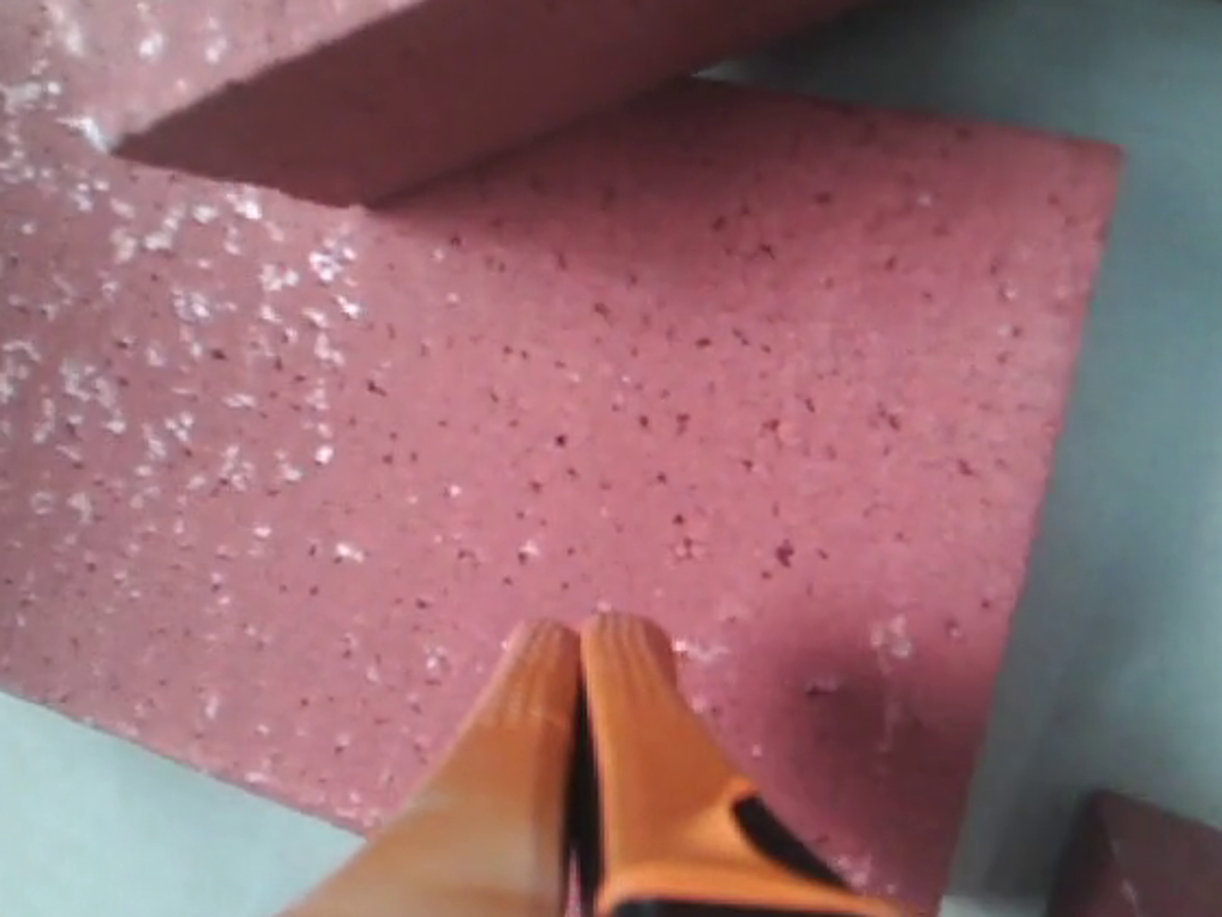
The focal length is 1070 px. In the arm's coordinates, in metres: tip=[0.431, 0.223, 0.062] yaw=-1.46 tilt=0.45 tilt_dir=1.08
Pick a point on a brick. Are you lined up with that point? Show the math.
Brick: at (712, 365)
Going straight down, the gripper lands at: (667, 618)
Offset right in the picture ≈ 0.005 m
Offset up in the picture ≈ 0.035 m
Picture right, in the arm's axes = (cos(yaw), sin(yaw)) = (cos(-1.46), sin(-1.46)) = (0.111, -0.994)
Picture up, in the arm's axes = (-sin(yaw), cos(yaw)) = (0.994, 0.111)
Move = offset right · picture right + offset up · picture up = 0.005 · (0.111, -0.994) + 0.035 · (0.994, 0.111) = (0.035, -0.001) m
New position = tip + move = (0.431, 0.223) + (0.035, -0.001) = (0.466, 0.222) m
Distance to move = √(0.035² + (-0.001)²) = 0.035 m
Lined up (within 0.02 m)? 0.035 ≥ 0.02, so no
